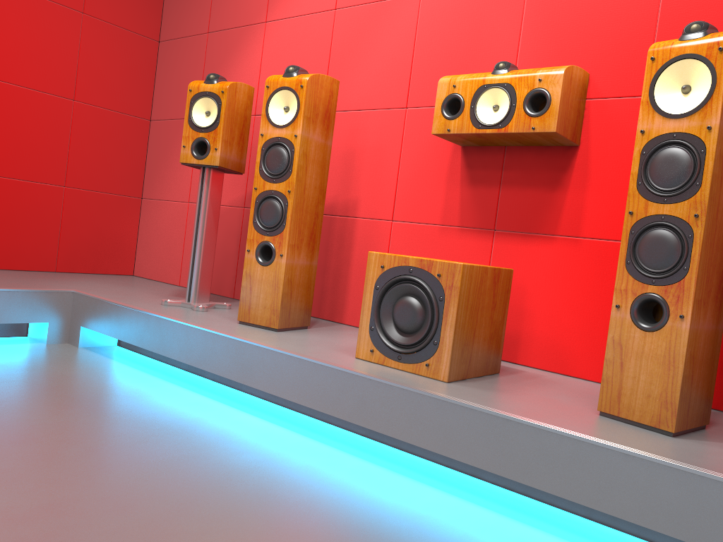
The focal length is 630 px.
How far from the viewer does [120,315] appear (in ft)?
8.75

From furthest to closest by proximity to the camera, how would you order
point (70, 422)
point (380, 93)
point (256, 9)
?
point (256, 9)
point (380, 93)
point (70, 422)

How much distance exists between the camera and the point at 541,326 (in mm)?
2329

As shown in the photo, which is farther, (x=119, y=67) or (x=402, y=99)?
(x=119, y=67)

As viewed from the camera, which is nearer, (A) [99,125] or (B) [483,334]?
(B) [483,334]

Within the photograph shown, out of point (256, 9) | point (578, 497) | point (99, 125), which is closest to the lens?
point (578, 497)

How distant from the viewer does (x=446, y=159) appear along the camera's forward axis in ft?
8.59

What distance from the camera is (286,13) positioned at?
3.26 m

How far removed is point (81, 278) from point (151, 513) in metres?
2.48

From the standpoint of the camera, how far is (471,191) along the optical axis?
8.32ft

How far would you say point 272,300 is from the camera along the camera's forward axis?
8.04 feet

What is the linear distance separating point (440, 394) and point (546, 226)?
3.10ft

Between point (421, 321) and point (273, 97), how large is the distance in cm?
113

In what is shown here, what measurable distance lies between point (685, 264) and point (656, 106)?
1.37ft

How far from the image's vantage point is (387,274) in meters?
2.02

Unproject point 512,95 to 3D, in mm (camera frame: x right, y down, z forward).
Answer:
(528, -615, 2193)

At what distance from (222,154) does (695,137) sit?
188 cm

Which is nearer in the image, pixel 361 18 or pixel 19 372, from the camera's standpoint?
pixel 19 372

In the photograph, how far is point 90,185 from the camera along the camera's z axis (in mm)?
3749

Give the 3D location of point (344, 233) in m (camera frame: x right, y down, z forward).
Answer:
(-0.08, -0.18, 2.95)

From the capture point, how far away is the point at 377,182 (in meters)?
2.84

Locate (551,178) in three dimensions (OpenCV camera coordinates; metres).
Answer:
(0.71, -0.34, 2.33)

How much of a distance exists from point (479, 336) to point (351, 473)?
595mm
